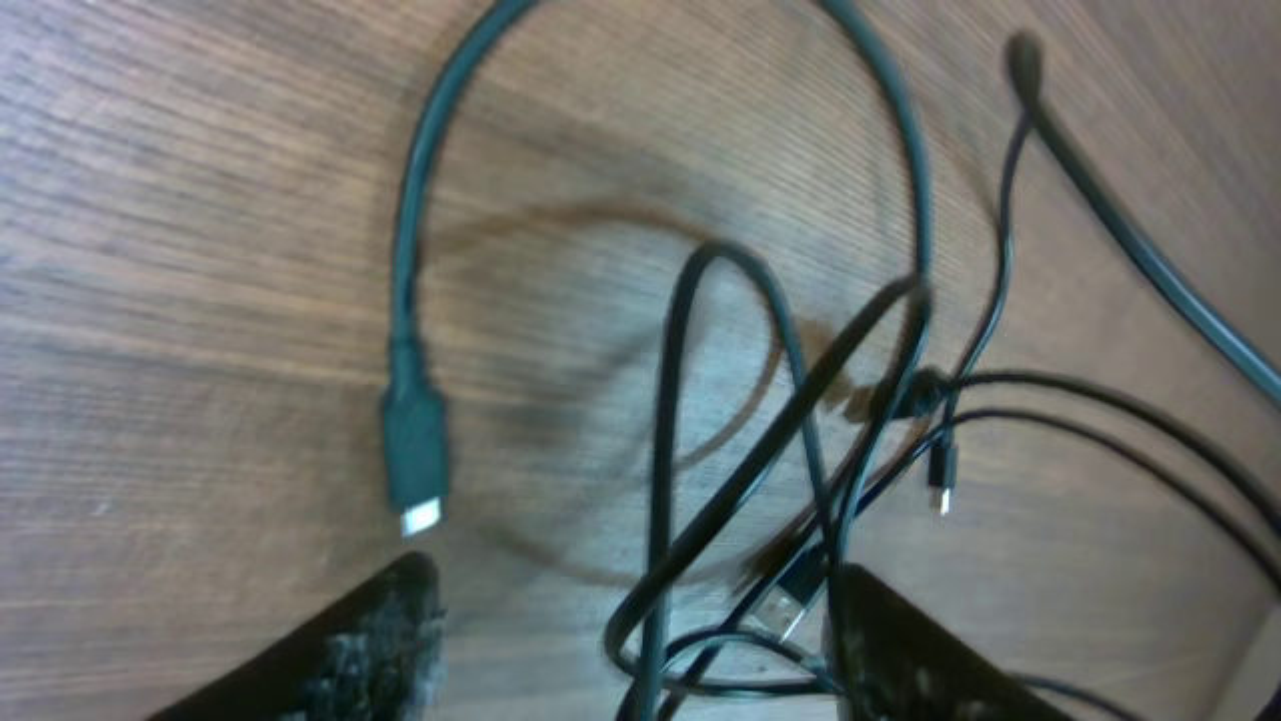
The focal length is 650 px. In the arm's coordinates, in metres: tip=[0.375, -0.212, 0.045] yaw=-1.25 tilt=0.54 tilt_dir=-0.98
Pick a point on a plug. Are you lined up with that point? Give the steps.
Plug: pixel (415, 429)
Where the gripper would land: (502, 440)
Offset right in the image ≈ -0.019 m
Offset up in the image ≈ 0.009 m
Image right, in the arm's axes = (cos(yaw), sin(yaw)) = (cos(-1.25), sin(-1.25)) = (0.315, -0.949)
Image up, in the arm's axes = (-sin(yaw), cos(yaw)) = (0.949, 0.315)
Move = offset right × image right + offset up × image up = -0.019 × (0.315, -0.949) + 0.009 × (0.949, 0.315) = (0.003, 0.021) m
Goal = tip + move = (0.375, -0.212) + (0.003, 0.021) = (0.378, -0.191) m
Length of the move = √(0.003² + 0.021²) = 0.021 m
Lined up (within 0.02 m)? 0.021 ≥ 0.02, so no
